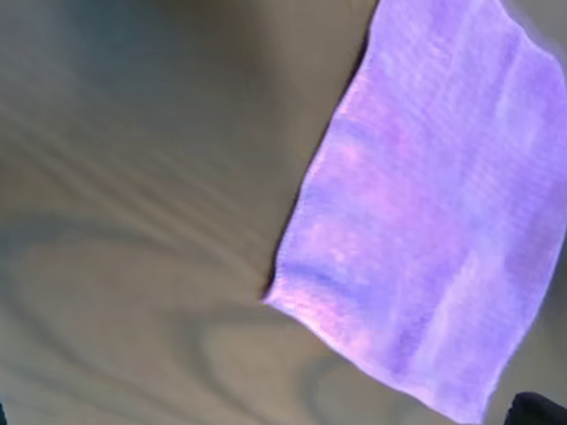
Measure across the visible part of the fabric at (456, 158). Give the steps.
Real span ≈ 29.2 cm
Endpoints: (368, 373), (513, 20)
Span in pixels = √((513 − 368)² + (373 − 20)²) = 382 px
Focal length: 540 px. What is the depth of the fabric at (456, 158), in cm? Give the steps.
Depth = focal length × real span / span in pixels = 540 × 29.2 / 382 = 41.3 cm
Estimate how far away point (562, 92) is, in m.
0.468
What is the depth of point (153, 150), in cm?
26.3
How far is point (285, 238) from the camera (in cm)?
31.4
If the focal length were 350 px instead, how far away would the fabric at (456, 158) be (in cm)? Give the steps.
Depth = focal length × real span / span in pixels = 350 × 29.2 / 382 = 26.8 cm
